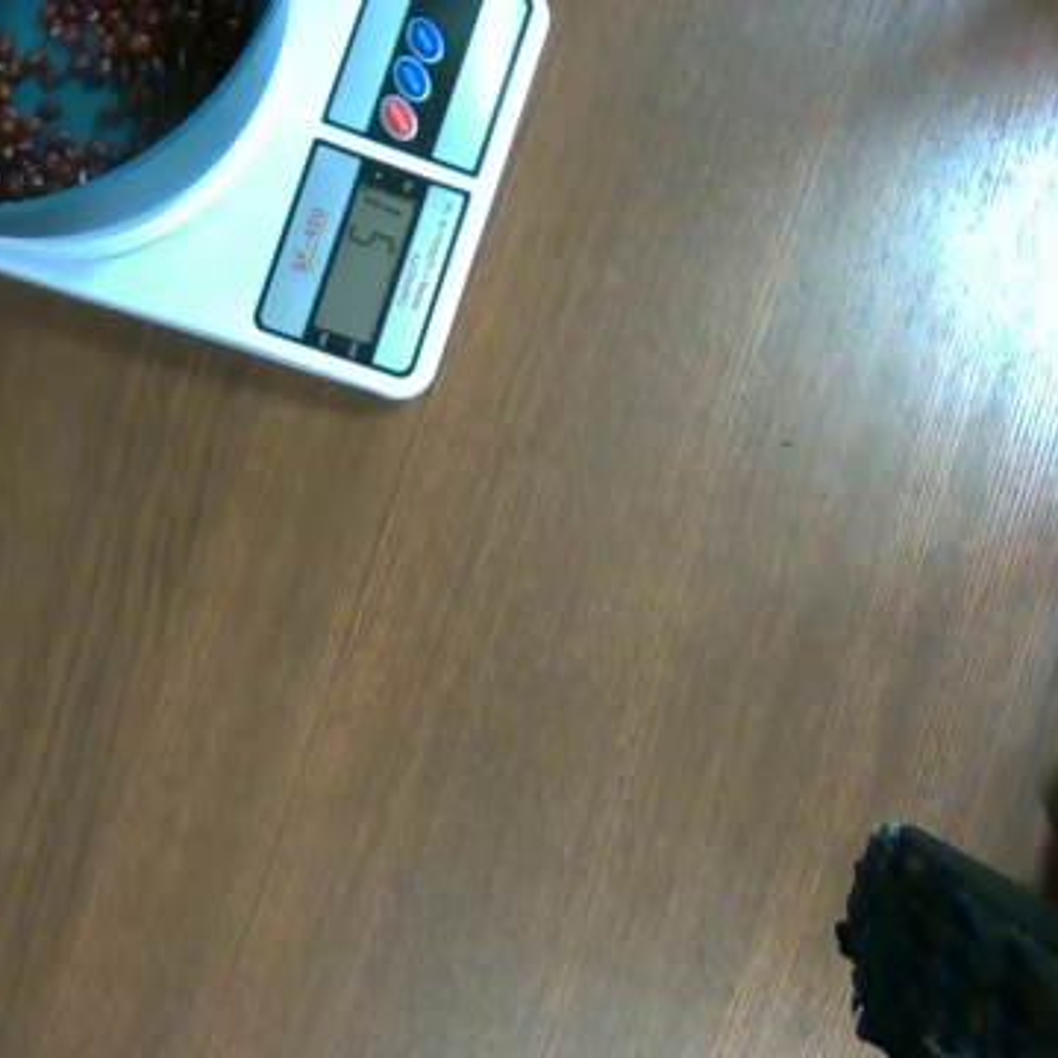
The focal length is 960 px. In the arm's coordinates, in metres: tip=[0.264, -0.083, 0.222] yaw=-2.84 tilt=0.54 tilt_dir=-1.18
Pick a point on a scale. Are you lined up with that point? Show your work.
Scale: pixel (368, 248)
Spot straight below the gripper: (457, 683)
Error right in the picture ≈ -0.031 m
Error up in the picture ≈ 0.147 m
Picture right, in the arm's axes = (cos(yaw), sin(yaw)) = (cos(-2.84), sin(-2.84)) = (-0.955, -0.297)
Picture up, in the arm's axes = (-sin(yaw), cos(yaw)) = (0.297, -0.955)
Move = error right × picture right + error up × picture up = -0.031 × (-0.955, -0.297) + 0.147 × (0.297, -0.955) = (0.073, -0.131) m
Goal = tip + move = (0.264, -0.083) + (0.073, -0.131) = (0.337, -0.214) m
Length of the move = √(0.073² + (-0.131)²) = 0.150 m
Lined up (within 0.02 m)? 0.150 ≥ 0.02, so no
